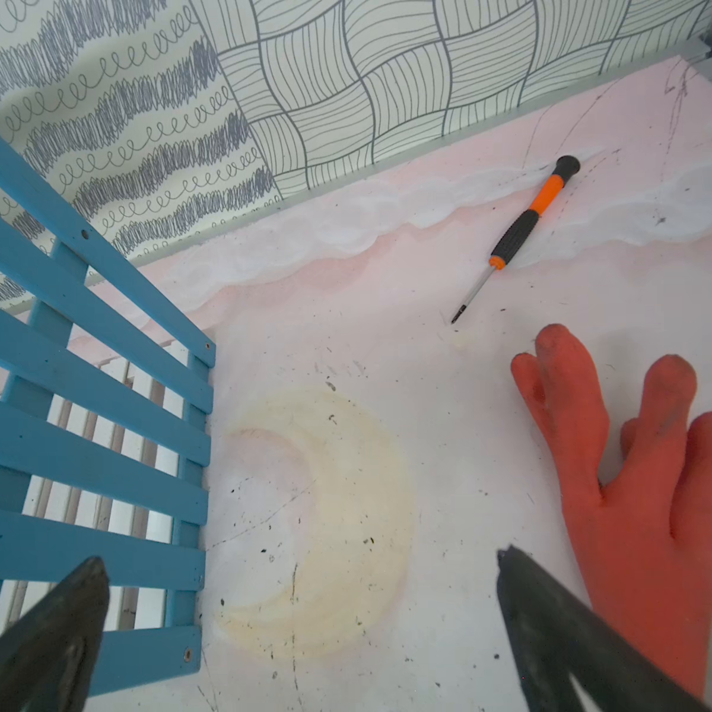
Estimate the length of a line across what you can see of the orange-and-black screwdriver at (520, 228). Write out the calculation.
Physical size ≈ 14.0 cm
Edge pixels: (451, 319), (574, 157)
Size in pixels = √((574 - 451)² + (319 - 157)²) = 203 px
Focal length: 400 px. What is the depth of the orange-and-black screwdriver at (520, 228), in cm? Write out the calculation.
Distance from the camera = focal length · physical size / size in pixels = 400 · 14.0 / 203 = 27.6 cm
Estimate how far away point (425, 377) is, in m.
0.262
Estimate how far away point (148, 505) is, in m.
0.225
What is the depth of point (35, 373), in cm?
17.8
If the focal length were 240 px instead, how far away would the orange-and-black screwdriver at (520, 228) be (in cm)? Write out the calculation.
Distance from the camera = focal length · physical size / size in pixels = 240 · 14.0 / 203 = 16.6 cm
